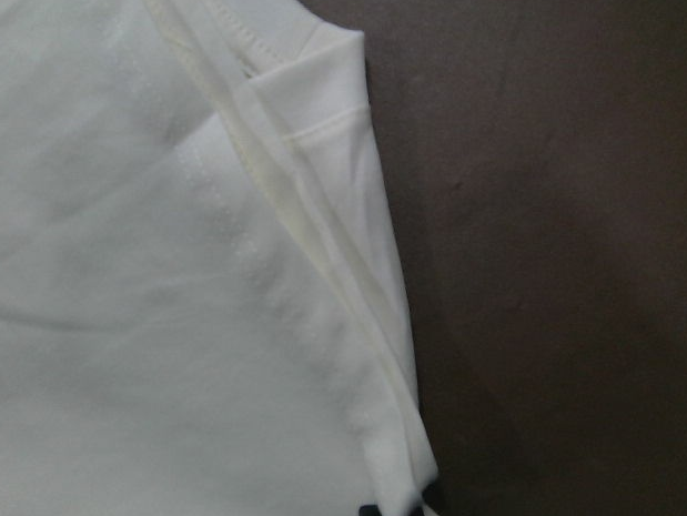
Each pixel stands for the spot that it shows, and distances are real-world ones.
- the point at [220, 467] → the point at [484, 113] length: 136 mm
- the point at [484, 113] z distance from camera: 155 mm
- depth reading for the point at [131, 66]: 167 mm
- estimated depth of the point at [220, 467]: 160 mm
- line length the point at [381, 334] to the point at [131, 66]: 118 mm
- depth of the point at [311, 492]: 156 mm
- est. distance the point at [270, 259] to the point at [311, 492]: 72 mm
